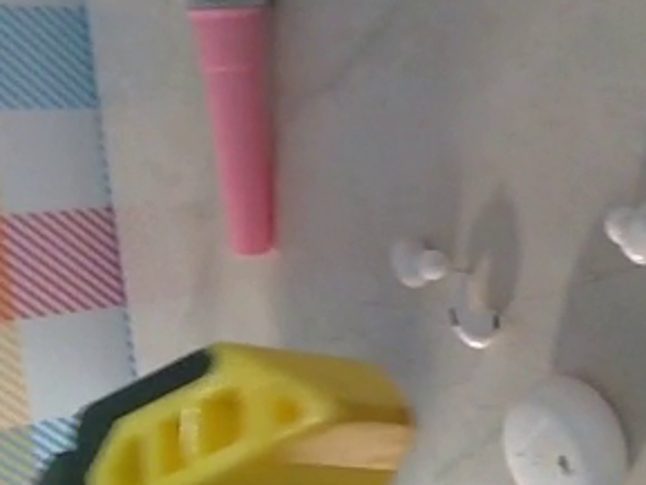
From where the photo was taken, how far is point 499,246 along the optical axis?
0.329 metres

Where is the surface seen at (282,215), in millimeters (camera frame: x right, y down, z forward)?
(-20, -14, 487)

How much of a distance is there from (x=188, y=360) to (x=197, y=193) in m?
0.430

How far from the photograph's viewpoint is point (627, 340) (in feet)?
0.907

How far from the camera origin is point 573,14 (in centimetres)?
28.4

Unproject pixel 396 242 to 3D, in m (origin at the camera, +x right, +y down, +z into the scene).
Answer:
(0.033, 0.000, 0.390)

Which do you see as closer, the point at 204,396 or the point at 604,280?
the point at 204,396

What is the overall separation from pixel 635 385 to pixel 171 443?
173mm

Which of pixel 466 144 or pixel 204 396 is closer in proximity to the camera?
pixel 204 396

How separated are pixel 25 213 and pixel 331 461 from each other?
0.680 meters

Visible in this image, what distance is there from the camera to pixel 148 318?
0.706m

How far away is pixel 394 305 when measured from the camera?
39.8cm

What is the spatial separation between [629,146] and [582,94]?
2.7 cm

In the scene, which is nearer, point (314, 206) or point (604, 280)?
point (604, 280)

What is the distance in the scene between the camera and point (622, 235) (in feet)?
0.851

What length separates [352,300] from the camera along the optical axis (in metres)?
0.430

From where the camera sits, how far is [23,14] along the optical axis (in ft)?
2.606
